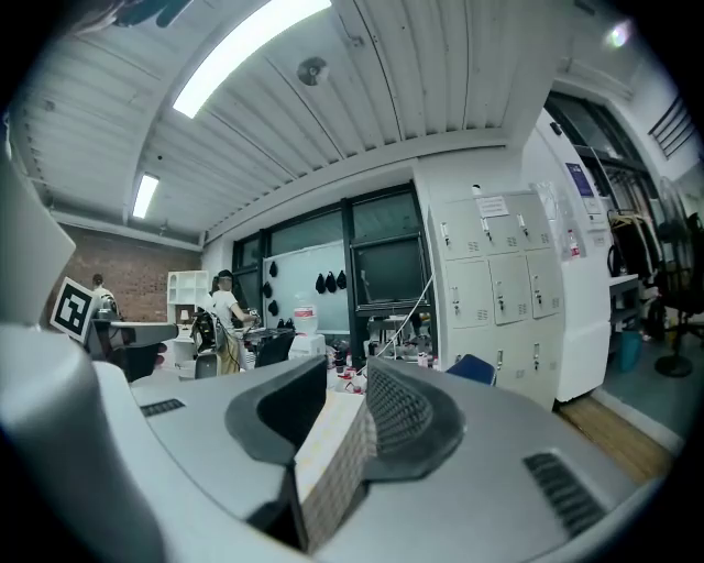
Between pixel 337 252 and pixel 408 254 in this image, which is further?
pixel 337 252

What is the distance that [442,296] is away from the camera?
109.6cm

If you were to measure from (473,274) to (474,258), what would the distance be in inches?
4.07

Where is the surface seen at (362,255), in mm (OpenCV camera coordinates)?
(169, -269, 2187)

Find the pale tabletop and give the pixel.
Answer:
(331, 430)

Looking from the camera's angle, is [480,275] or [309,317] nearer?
[480,275]

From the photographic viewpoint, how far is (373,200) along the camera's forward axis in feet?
7.307

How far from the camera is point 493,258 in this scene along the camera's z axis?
891 millimetres

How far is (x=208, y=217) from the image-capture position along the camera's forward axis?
263.8 centimetres

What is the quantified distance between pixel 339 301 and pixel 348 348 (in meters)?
0.672

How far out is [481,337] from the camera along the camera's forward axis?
0.877 metres

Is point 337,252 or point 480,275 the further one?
point 337,252

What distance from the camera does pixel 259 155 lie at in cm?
160.8

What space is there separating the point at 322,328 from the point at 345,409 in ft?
5.650

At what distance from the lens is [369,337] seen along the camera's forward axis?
204.1 cm

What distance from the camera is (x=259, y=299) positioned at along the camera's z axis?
8.889 feet

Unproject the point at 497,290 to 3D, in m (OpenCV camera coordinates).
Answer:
(0.957, 0.098, 0.863)

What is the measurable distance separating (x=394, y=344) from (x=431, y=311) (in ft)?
2.049
